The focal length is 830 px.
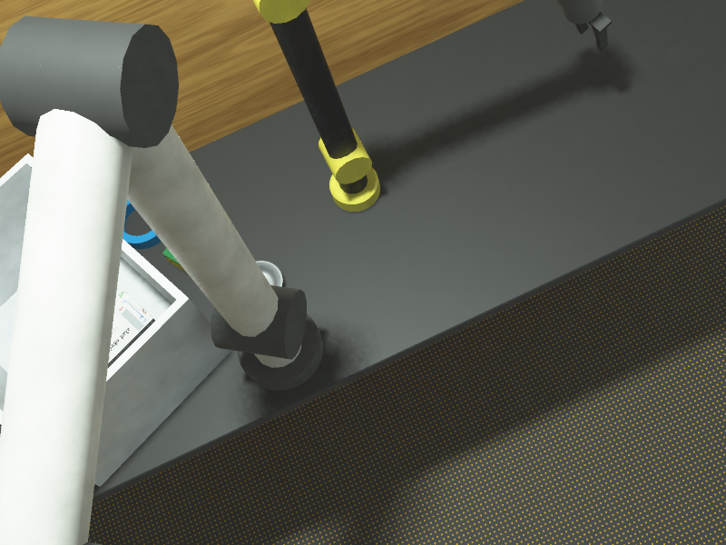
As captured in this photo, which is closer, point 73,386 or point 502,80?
point 73,386

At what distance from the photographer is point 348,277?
1.41m

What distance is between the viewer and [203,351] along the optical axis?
4.296 feet

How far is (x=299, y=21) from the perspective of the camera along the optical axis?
103.7 centimetres

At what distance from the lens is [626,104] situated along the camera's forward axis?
1.47 meters

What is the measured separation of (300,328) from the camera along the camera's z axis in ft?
4.10

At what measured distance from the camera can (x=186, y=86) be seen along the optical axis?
1.67 metres

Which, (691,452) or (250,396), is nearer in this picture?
(250,396)

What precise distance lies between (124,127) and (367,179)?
77.7 centimetres

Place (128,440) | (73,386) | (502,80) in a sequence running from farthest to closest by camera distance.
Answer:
(502,80), (128,440), (73,386)

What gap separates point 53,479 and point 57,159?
0.860 ft

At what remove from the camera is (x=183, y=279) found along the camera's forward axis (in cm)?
145.0

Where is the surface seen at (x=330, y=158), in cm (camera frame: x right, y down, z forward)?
(-5.2, -18.4, 134.0)

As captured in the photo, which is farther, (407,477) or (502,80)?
(407,477)

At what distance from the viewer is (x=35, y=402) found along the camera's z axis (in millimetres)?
676

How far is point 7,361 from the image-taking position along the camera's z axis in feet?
4.70

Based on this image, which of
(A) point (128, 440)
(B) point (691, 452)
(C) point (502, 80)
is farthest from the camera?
(B) point (691, 452)

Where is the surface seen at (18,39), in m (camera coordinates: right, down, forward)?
(-0.285, -0.193, 0.686)

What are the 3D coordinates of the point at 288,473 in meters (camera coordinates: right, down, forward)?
(-0.176, 0.474, 1.953)

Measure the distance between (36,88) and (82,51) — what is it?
1.98 inches

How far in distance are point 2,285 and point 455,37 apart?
0.94 metres

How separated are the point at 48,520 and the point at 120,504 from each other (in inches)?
54.66

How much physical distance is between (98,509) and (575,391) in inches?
45.96
